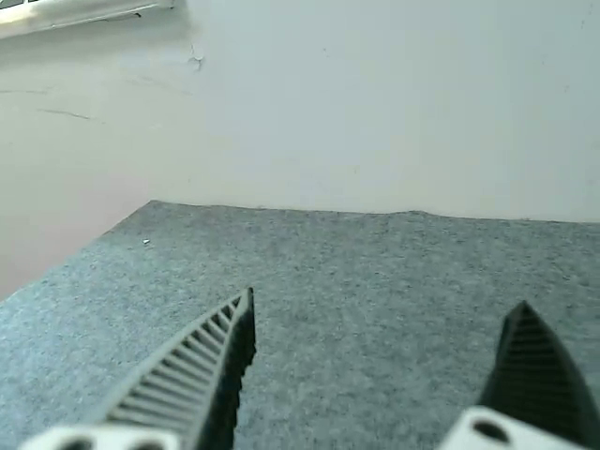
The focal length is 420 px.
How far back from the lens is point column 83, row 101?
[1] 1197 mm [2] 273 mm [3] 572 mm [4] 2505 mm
3
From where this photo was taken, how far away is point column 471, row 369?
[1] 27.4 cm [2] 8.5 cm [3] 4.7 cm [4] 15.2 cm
1
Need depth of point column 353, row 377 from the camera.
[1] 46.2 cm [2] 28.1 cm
2
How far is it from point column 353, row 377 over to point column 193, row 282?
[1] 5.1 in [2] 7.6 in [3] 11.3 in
2
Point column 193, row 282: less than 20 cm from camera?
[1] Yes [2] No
2
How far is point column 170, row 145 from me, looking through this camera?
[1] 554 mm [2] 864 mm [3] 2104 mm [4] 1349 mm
1
